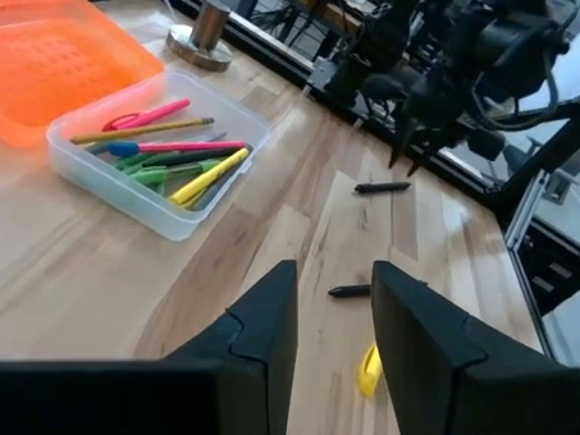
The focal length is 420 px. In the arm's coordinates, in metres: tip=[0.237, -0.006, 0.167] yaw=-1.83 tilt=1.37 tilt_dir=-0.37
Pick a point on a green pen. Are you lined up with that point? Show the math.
Green pen: at (155, 173)
Where the gripper would land, going straight down: below the picture
Gap right in the picture ≈ -0.075 m
Gap up in the picture ≈ 0.225 m
Picture right, in the arm's axes = (cos(yaw), sin(yaw)) = (cos(-1.83), sin(-1.83)) = (-0.256, -0.967)
Picture up, in the arm's axes = (-sin(yaw), cos(yaw)) = (0.967, -0.256)
Move = gap right * picture right + gap up * picture up = -0.075 * (-0.256, -0.967) + 0.225 * (0.967, -0.256) = (0.237, 0.015) m
Target = tip + move = (0.237, -0.006) + (0.237, 0.015) = (0.474, 0.009) m
Distance to move = sqrt(0.237^2 + 0.015^2) = 0.237 m
Lined up (within 0.02 m)? 0.237 >= 0.02, so no
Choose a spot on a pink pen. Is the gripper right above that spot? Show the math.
Pink pen: at (133, 119)
Where the gripper would land, going straight down: below the picture
Gap right in the picture ≈ -0.119 m
Gap up in the picture ≈ 0.296 m
Picture right, in the arm's axes = (cos(yaw), sin(yaw)) = (cos(-1.83), sin(-1.83)) = (-0.256, -0.967)
Picture up, in the arm's axes = (-sin(yaw), cos(yaw)) = (0.967, -0.256)
Move = gap right * picture right + gap up * picture up = -0.119 * (-0.256, -0.967) + 0.296 * (0.967, -0.256) = (0.317, 0.039) m
Target = tip + move = (0.237, -0.006) + (0.317, 0.039) = (0.554, 0.033) m
Distance to move = sqrt(0.317^2 + 0.039^2) = 0.319 m
Lined up (within 0.02 m)? 0.319 >= 0.02, so no
